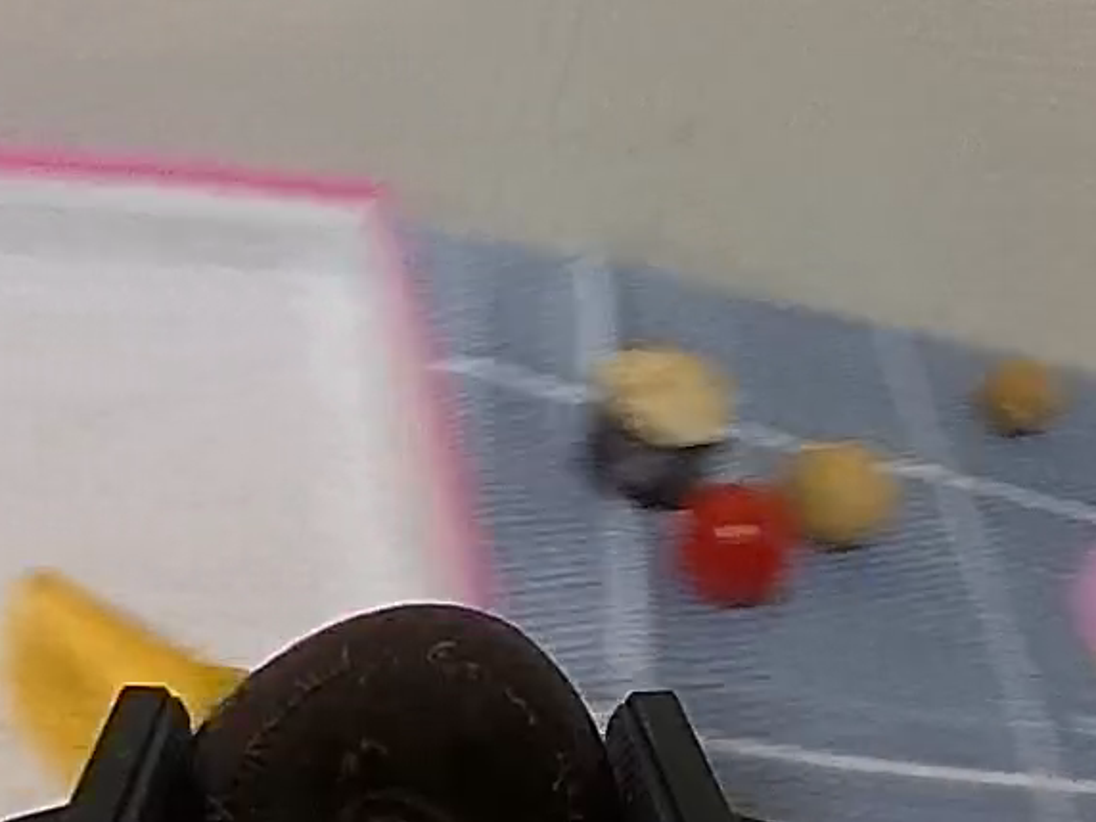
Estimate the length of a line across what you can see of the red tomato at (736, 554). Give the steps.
Real size: about 2.6 cm
Edge pixels: (736, 483), (736, 604)
Apparent size = 604 - 483 = 121 px
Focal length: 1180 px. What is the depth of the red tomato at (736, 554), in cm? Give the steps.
Depth = focal length * real size / apparent size = 1180 * 2.6 / 121 = 25.4 cm
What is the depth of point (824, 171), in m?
0.352
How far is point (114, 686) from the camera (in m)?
0.171
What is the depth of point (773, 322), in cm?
35.4
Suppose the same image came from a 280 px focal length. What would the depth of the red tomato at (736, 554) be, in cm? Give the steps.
Depth = focal length * real size / apparent size = 280 * 2.6 / 121 = 6.0 cm
